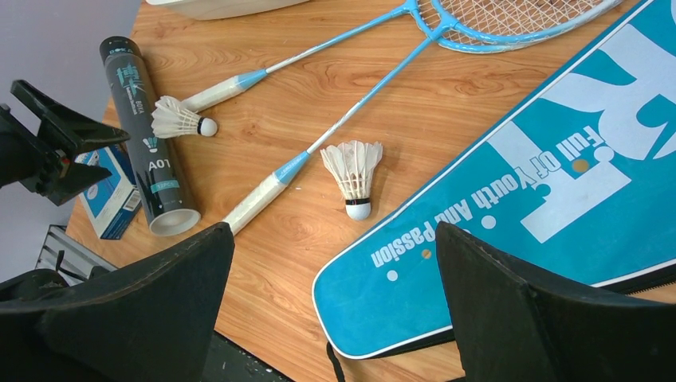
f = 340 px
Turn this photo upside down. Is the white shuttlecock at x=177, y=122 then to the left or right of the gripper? right
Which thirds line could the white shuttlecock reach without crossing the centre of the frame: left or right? left
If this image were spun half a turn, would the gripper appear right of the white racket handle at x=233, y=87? no
